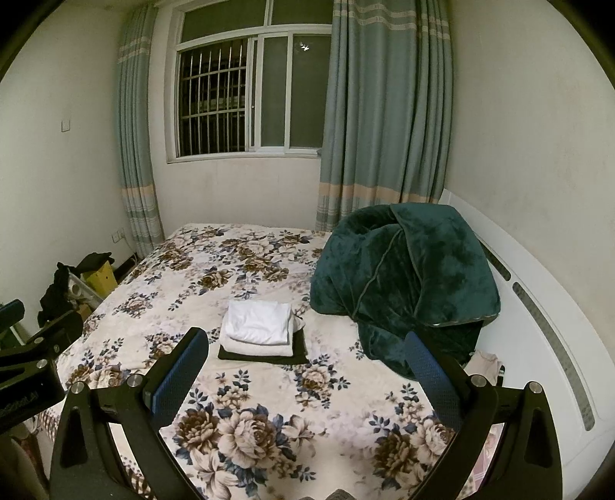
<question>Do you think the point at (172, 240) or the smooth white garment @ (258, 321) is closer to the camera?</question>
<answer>the smooth white garment @ (258, 321)</answer>
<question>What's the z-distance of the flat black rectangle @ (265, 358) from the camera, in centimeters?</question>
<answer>95 centimeters</answer>
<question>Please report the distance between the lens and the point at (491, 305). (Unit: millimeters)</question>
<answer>928 millimeters</answer>
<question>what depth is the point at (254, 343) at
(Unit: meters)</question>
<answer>0.90 meters</answer>
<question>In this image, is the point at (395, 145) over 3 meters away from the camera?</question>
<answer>no</answer>
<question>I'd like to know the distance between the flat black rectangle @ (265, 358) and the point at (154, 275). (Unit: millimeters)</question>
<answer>992 millimeters</answer>
